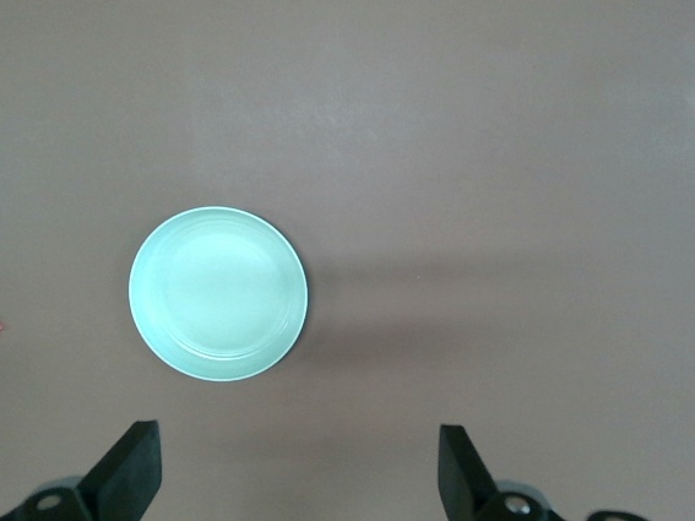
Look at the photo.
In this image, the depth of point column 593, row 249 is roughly 53.8 centimeters.
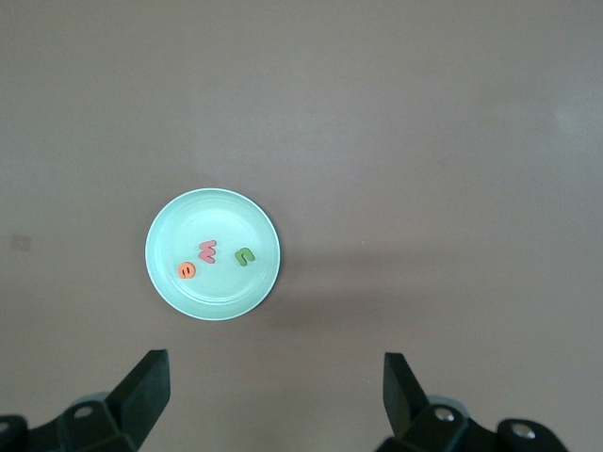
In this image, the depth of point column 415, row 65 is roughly 53.2 centimeters.
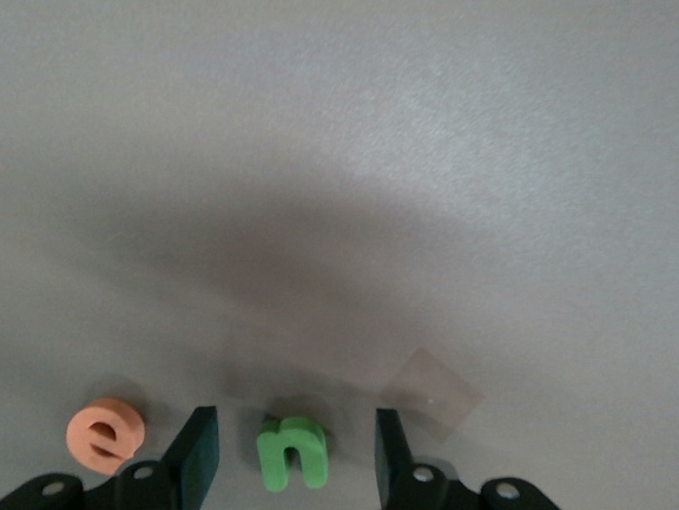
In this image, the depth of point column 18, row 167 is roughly 15.5 centimeters.
